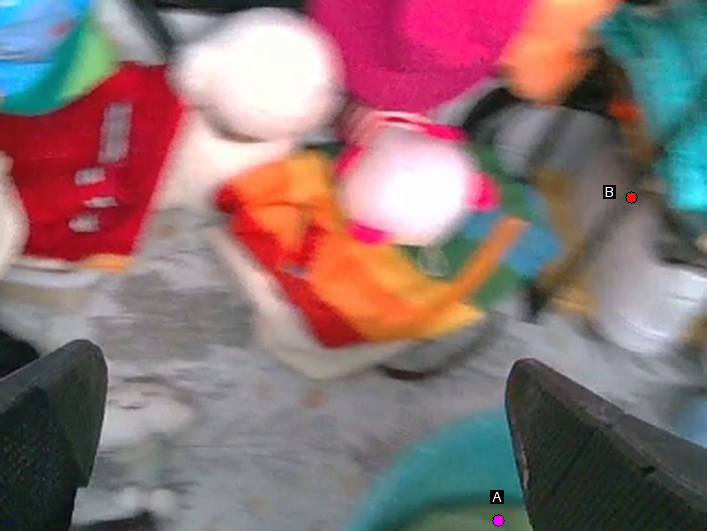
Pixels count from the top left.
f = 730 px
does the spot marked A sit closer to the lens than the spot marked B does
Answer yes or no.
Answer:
yes
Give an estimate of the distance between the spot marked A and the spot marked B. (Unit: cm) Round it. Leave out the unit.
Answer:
33
